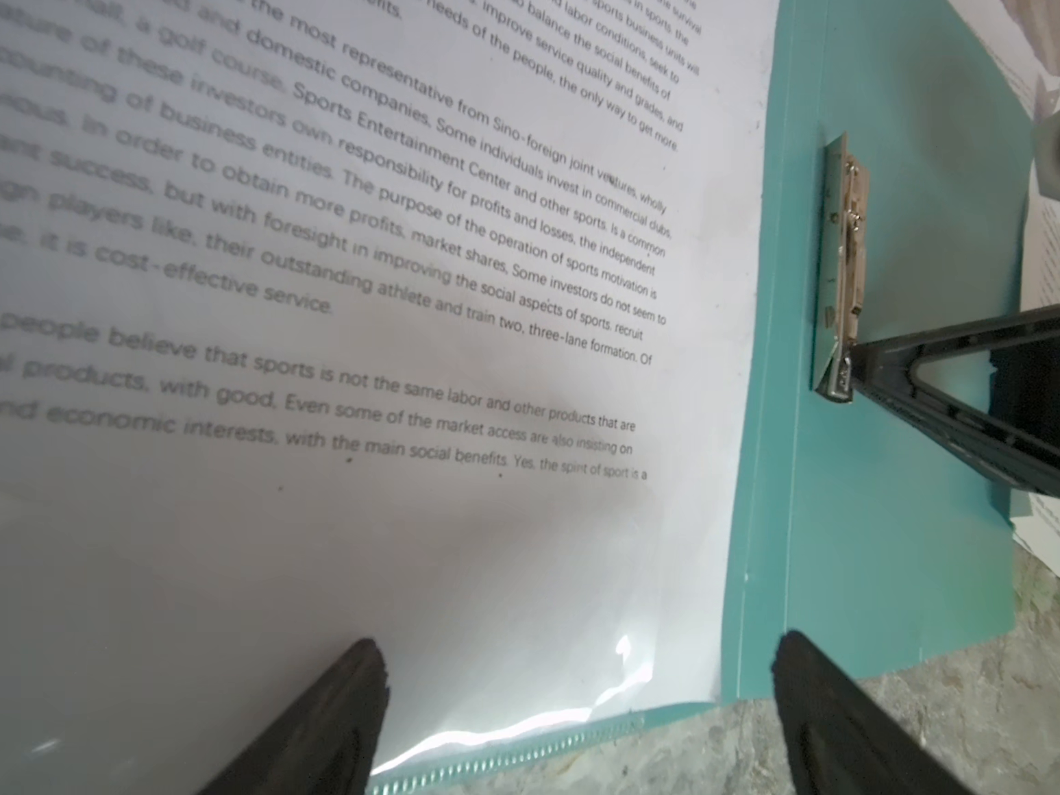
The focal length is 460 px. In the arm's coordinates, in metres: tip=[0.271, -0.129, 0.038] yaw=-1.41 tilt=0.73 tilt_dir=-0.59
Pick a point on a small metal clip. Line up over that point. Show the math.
Small metal clip: pixel (840, 301)
Going straight down, the gripper lands at: (520, 615)
Gap right in the image ≈ 0.129 m
Gap up in the image ≈ 0.089 m
Image right, in the arm's axes = (cos(yaw), sin(yaw)) = (cos(-1.41), sin(-1.41)) = (0.160, -0.987)
Image up, in the arm's axes = (-sin(yaw), cos(yaw)) = (0.987, 0.160)
Move = gap right × image right + gap up × image up = 0.129 × (0.160, -0.987) + 0.089 × (0.987, 0.160) = (0.108, -0.113) m
Goal = tip + move = (0.271, -0.129) + (0.108, -0.113) = (0.379, -0.242) m
Distance to move = √(0.108² + (-0.113)²) = 0.156 m
Lined up to begin with (within 0.02 m)? 0.156 ≥ 0.02, so no
